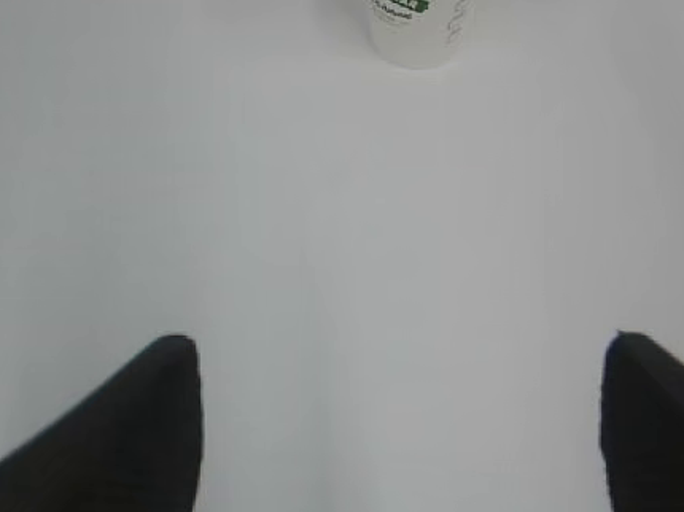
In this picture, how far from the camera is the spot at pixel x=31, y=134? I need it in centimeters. 46.7 cm
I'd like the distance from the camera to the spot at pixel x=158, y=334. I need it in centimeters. 39.4 cm
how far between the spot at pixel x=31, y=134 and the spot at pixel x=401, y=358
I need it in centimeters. 25.6 cm
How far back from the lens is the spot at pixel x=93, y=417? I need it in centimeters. 9.5 cm
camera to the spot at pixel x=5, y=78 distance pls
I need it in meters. 0.492 m
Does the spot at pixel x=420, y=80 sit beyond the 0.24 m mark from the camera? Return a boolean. True
